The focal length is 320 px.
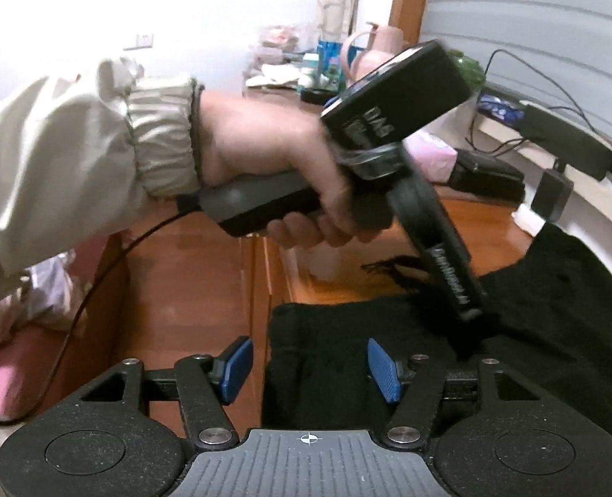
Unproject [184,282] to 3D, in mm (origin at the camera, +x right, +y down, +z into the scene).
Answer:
(-513, 138, 1264)

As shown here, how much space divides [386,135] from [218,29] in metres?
1.519

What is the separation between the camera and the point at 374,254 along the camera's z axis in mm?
279

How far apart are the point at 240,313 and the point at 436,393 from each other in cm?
115.8

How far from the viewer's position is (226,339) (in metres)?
1.072

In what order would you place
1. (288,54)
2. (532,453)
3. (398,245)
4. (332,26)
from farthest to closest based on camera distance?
1. (288,54)
2. (332,26)
3. (398,245)
4. (532,453)

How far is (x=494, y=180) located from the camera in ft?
1.308

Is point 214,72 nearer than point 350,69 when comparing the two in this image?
No

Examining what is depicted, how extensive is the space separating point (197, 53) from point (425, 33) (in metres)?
1.048

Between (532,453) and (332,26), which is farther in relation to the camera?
(332,26)

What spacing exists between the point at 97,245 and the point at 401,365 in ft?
3.555

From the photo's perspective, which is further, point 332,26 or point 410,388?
point 332,26

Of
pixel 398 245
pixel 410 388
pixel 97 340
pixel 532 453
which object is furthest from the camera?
pixel 97 340

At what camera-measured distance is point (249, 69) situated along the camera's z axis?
114.1 cm

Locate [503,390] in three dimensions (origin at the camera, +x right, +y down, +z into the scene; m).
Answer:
(0.057, 0.040, 0.071)

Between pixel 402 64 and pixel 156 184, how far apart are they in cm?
16.3

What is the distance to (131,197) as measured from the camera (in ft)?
0.605

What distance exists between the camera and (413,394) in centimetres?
7.0

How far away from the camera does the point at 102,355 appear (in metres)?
0.792

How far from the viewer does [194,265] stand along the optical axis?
1357 millimetres

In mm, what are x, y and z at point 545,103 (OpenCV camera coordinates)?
(432, -272, 409)

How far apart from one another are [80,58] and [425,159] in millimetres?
1684

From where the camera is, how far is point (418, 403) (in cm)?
6.6
